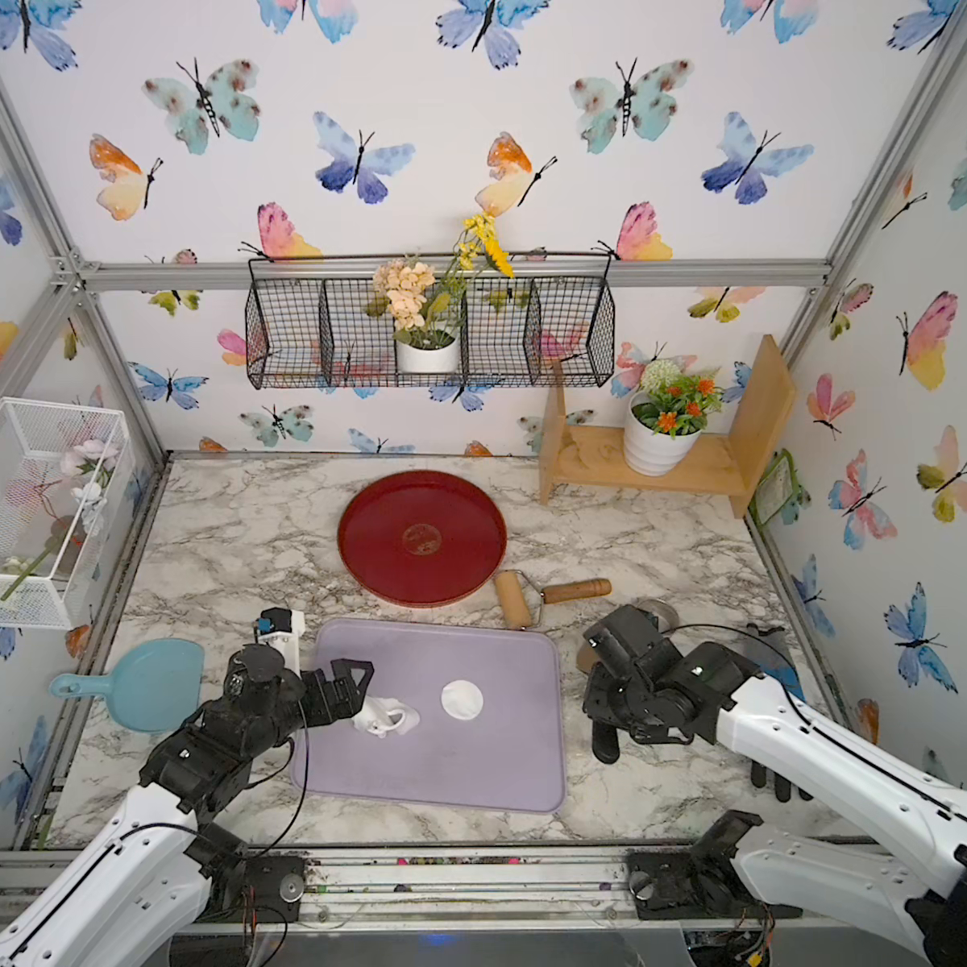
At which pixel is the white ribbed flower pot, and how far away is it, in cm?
(648, 453), 105.9 cm
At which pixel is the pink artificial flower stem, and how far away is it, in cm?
(95, 456), 77.2 cm
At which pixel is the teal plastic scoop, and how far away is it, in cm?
(149, 686), 92.1 cm
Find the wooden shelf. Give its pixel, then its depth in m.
(594, 458), 1.130 m
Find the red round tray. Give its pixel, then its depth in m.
(419, 537), 1.105 m
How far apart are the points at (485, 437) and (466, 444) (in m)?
0.043
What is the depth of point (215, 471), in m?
1.221
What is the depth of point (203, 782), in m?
0.561
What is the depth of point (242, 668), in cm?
61.0
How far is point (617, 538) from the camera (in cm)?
110.5
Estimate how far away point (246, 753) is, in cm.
61.0
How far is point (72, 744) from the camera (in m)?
0.889
